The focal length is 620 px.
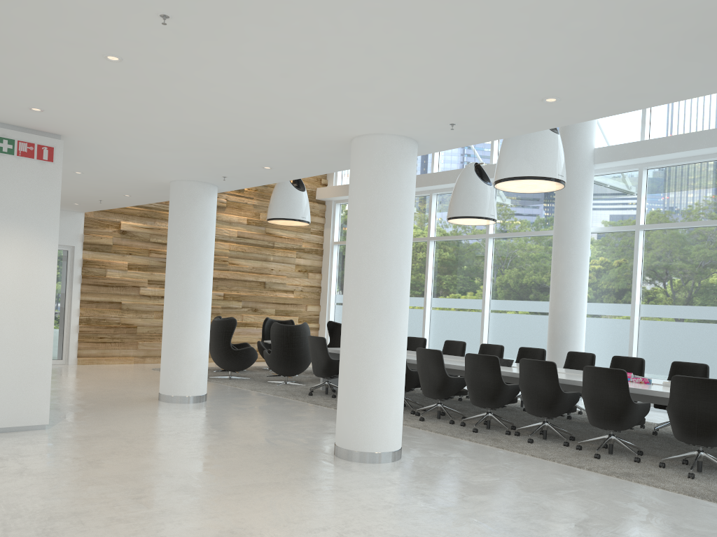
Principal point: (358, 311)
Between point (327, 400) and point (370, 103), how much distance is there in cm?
550

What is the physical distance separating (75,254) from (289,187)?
456cm

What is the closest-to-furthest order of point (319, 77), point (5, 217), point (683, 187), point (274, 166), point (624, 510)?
point (319, 77), point (624, 510), point (5, 217), point (274, 166), point (683, 187)

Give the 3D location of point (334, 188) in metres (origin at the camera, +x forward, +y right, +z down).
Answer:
(15.99, -0.62, -3.17)

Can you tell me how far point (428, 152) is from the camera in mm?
6401

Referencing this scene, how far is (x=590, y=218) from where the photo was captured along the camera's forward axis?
11.2 m

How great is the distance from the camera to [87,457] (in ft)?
18.0

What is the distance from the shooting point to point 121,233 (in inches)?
516

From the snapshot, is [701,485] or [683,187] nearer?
[701,485]

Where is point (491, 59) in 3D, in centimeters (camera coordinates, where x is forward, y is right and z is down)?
(401, 86, -163)

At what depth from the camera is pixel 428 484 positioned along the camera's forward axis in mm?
5209

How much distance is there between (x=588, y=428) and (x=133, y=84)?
6.78 metres

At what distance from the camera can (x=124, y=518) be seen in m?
4.03

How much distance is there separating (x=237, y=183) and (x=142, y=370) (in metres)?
5.27

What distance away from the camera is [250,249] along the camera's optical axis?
1513cm

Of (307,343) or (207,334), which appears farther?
(307,343)

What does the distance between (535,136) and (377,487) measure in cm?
466

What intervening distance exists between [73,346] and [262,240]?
5.04m

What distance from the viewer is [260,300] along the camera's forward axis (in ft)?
50.4

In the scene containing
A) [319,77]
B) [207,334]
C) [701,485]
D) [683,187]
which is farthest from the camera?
[683,187]

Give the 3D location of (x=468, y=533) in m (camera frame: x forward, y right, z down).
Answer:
(4.09, 0.72, 1.47)

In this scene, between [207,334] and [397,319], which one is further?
[207,334]

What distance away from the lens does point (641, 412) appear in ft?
21.3
